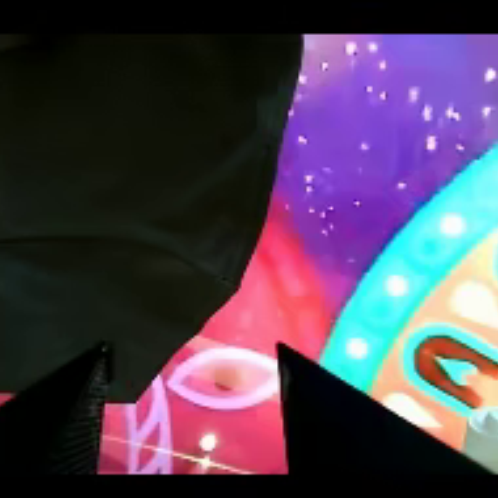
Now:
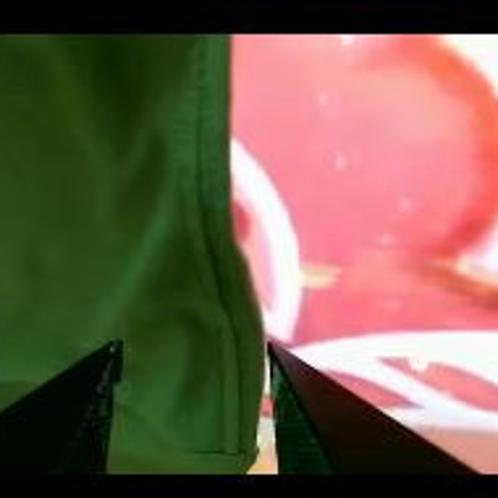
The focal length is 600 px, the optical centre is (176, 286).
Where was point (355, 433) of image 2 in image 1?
on the gripper
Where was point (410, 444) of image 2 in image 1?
on the gripper
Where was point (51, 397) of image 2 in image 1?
on the gripper
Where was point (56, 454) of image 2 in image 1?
on the gripper
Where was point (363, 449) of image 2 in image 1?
on the gripper
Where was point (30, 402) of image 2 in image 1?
on the gripper
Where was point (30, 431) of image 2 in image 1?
on the gripper
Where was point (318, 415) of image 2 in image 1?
on the gripper
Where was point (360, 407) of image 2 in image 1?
on the gripper
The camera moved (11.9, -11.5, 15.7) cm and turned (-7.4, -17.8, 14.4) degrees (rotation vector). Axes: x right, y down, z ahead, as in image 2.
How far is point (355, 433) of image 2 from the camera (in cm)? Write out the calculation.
Same point in image 1: it moves with the camera, so can't triangulate
Depth ≈ 14.3 cm
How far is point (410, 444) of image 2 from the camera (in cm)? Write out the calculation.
Same point in image 1: it moves with the camera, so can't triangulate
Depth ≈ 13.6 cm
